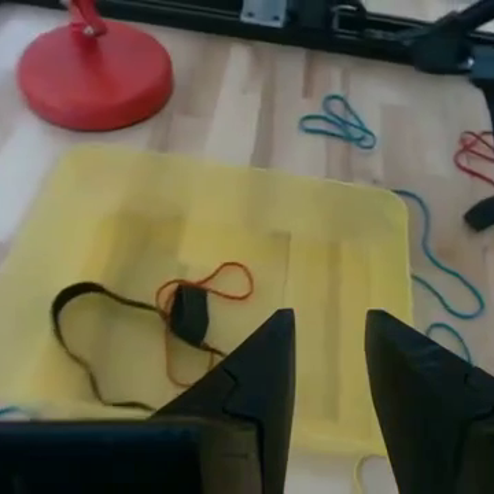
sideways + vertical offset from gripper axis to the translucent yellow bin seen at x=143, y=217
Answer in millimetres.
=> The gripper should go 136 millimeters to the left and 45 millimeters down.
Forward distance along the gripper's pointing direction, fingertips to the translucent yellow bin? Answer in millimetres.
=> Approx. 262 millimeters.
